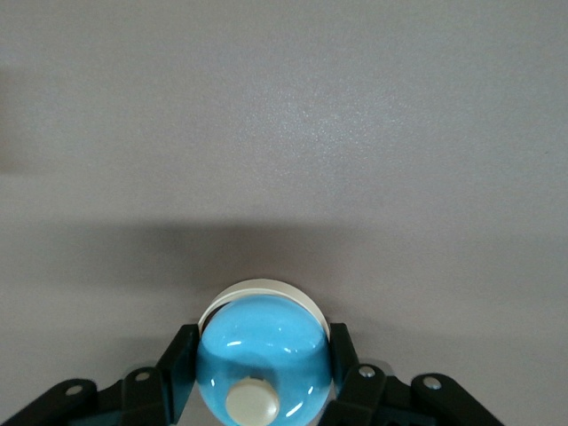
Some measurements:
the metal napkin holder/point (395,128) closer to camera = can't see any metal napkin holder
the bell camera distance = 0.125 meters
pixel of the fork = can't see any fork
